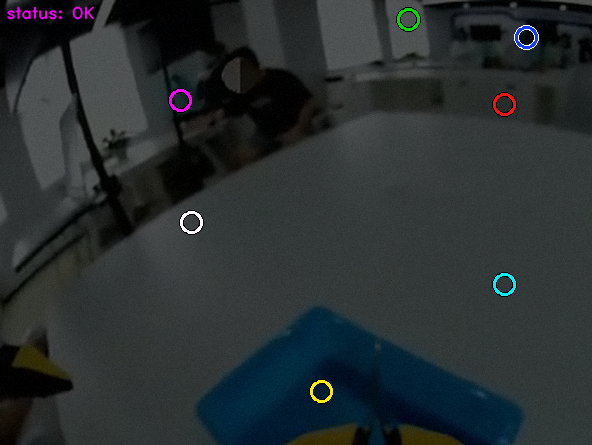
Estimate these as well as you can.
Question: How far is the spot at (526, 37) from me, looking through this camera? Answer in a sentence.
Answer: I'd estimate 3641 millimetres.

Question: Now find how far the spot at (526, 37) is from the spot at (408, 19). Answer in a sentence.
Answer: They're about 2244 millimetres apart.

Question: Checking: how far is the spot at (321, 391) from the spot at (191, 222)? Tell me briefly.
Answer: 482 millimetres

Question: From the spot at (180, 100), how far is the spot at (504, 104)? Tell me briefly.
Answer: Estimated: 2214 millimetres.

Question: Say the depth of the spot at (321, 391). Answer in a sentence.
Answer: The camera is 228 millimetres from the spot at (321, 391).

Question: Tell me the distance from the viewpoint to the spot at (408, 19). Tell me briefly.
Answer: 5118 millimetres.

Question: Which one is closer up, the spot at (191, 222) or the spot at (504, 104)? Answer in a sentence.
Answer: The spot at (191, 222) is nearer the lens.

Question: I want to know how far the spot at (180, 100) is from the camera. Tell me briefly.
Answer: Close to 1720 millimetres.

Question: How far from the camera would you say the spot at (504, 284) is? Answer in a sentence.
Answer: That's 269 millimetres.

